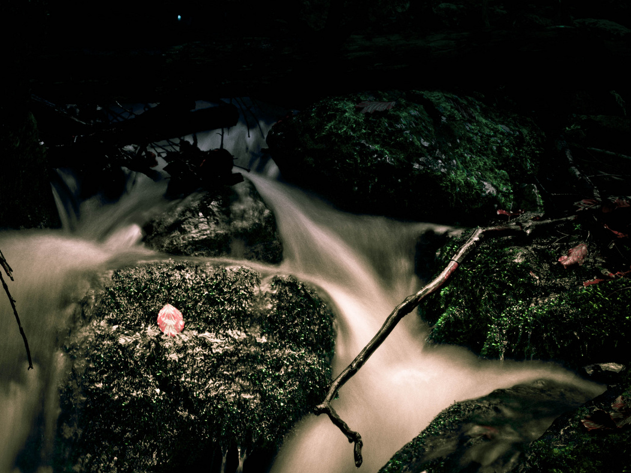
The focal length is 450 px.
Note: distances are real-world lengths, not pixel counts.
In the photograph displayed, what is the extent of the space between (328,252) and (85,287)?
2128 millimetres

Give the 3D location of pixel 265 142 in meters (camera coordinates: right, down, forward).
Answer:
(-0.61, -1.11, 5.42)

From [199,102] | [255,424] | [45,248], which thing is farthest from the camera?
[199,102]

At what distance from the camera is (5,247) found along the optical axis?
3.24 m

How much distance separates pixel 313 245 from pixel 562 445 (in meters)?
2.58

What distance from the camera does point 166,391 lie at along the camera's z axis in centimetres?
272

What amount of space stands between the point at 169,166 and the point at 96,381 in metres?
2.01

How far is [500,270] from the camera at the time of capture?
12.0 feet

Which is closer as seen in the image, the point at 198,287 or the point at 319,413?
the point at 319,413

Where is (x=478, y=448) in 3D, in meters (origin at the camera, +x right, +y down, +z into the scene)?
(0.80, 1.06, 2.31)

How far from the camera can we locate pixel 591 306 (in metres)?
3.29

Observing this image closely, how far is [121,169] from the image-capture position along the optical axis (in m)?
4.35

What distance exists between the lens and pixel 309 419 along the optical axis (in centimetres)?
297

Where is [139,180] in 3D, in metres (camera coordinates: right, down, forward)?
(-1.77, -0.57, 4.40)

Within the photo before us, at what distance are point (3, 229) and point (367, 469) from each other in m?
3.29

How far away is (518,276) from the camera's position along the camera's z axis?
11.8 ft

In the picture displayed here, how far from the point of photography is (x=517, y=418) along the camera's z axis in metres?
2.58

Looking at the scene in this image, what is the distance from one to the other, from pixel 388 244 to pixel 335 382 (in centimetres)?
203

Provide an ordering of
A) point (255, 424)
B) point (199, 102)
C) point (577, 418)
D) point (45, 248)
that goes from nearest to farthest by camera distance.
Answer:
1. point (577, 418)
2. point (255, 424)
3. point (45, 248)
4. point (199, 102)

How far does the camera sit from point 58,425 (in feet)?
8.63

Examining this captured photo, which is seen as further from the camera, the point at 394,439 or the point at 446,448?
the point at 394,439

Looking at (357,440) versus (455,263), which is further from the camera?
(455,263)

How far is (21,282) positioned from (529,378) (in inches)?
143
